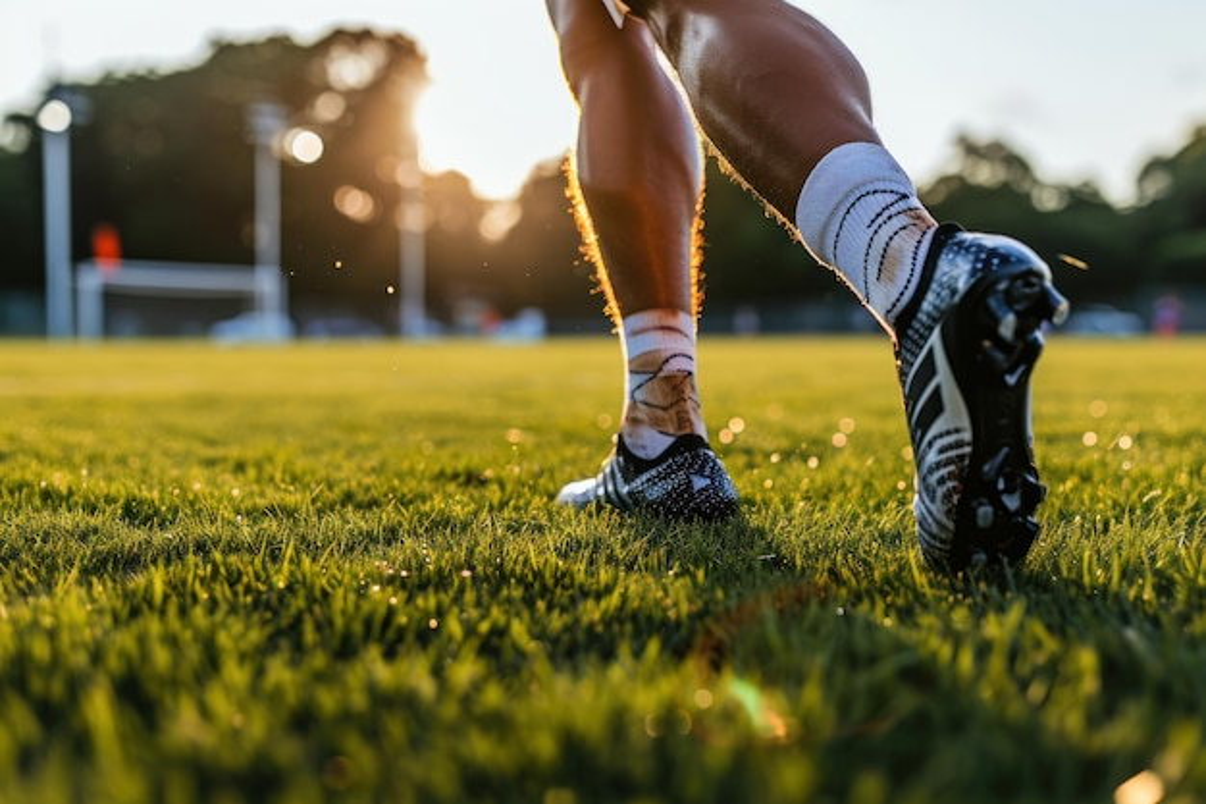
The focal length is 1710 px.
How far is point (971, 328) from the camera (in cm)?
127.6
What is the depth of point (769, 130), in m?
1.42
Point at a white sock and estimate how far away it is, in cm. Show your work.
Pixel: (865, 224)
Endpoints: (837, 147), (898, 313)
Span in the image = √((898 − 837)² + (313 − 147)²) = 177 px
Physical span ≈ 14.4 cm
Depth = focal length × physical span ÷ span in the image = 1710 × 14.4 ÷ 177 = 139.1 cm
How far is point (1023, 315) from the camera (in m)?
1.26
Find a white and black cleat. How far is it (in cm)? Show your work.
Pixel: (973, 394)
Endpoints: (970, 563), (977, 236)
Span in the image = √((977 − 970)² + (563 − 236)²) = 327 px
Physical span ≈ 24.9 cm
Depth = focal length × physical span ÷ span in the image = 1710 × 24.9 ÷ 327 = 130.2 cm
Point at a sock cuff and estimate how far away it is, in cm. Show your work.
Pixel: (842, 187)
Endpoints: (800, 232), (887, 149)
Span in the image = √((887 − 800)² + (232 − 149)²) = 120 px
Physical span ≈ 9.8 cm
Depth = focal length × physical span ÷ span in the image = 1710 × 9.8 ÷ 120 = 139.7 cm
